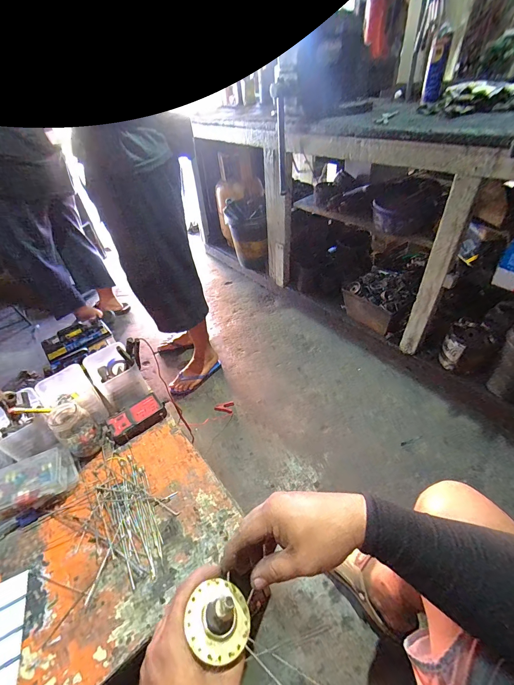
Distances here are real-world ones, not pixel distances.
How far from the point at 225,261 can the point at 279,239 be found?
644 millimetres

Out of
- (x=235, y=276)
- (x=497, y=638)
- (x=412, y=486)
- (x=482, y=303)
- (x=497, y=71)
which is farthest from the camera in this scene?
(x=235, y=276)

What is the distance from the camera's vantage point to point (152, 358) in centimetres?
146.0

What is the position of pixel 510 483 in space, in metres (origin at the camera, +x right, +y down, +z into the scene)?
(0.758, 0.423, 0.907)

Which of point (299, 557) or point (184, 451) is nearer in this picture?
point (299, 557)

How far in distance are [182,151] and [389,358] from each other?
1100 millimetres

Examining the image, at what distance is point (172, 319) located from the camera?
3.421ft

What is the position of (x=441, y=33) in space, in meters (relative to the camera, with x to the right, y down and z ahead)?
(0.648, -1.089, 1.069)

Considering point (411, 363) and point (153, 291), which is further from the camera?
point (411, 363)

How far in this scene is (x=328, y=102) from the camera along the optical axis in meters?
1.071

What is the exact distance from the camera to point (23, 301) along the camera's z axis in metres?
1.750

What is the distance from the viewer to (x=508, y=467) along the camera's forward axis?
3.115 feet

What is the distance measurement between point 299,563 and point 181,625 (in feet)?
0.399

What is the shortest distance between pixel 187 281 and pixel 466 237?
88.6 cm

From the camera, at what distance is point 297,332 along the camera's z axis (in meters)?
1.520

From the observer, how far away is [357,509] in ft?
1.041

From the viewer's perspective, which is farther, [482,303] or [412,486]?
[482,303]

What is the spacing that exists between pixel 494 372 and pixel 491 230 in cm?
46.6

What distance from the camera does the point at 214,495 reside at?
0.502 meters

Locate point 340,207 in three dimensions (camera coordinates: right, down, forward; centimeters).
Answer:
(38.2, -62.0, 139.7)

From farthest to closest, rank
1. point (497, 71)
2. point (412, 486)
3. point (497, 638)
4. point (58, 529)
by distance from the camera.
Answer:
point (497, 71) → point (412, 486) → point (58, 529) → point (497, 638)

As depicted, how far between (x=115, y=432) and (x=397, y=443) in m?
0.899

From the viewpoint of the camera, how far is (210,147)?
70.44 inches
